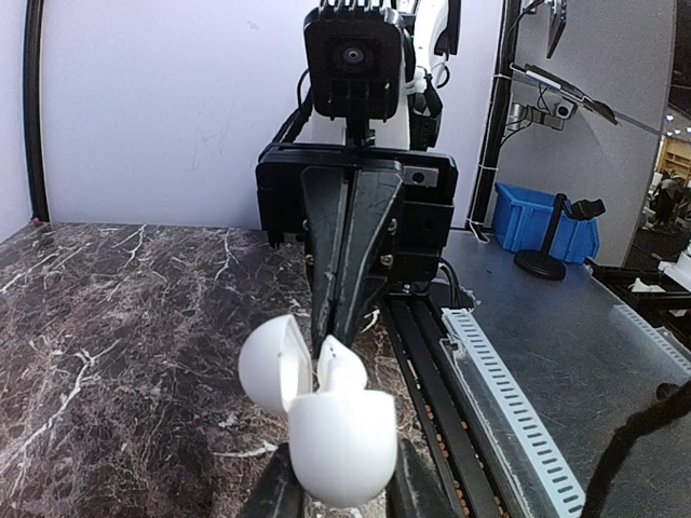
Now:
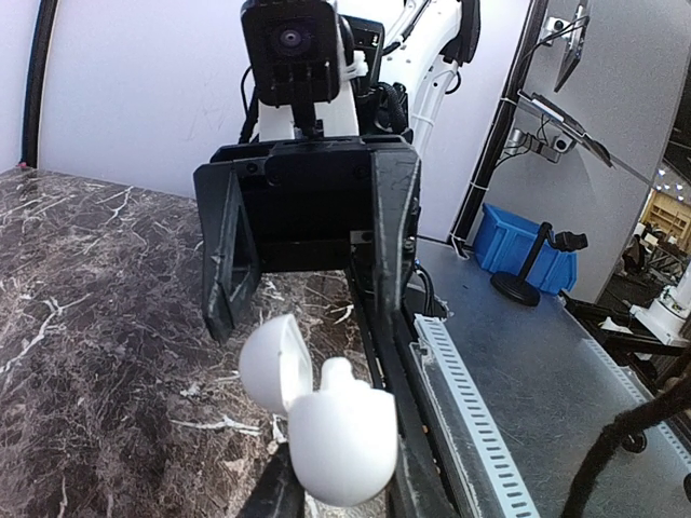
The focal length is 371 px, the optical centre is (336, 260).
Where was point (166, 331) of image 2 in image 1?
[198, 366]
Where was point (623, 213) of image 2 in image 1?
[637, 167]
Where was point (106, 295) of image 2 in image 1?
[134, 338]
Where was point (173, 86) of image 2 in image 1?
[168, 120]
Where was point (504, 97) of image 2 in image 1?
[498, 74]
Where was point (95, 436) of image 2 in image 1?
[142, 478]
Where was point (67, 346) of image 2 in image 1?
[104, 395]
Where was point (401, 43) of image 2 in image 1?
hidden
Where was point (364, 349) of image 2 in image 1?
[394, 353]
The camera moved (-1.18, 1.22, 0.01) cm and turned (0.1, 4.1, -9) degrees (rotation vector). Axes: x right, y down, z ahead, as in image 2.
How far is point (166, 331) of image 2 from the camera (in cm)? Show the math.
Match in image 1: (198, 366)
Lens distortion: too large to triangulate
Depth ~ 33.3 cm
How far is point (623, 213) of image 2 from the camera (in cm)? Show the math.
Match in image 1: (637, 167)
Lens distortion: too large to triangulate
Depth ~ 105.5 cm
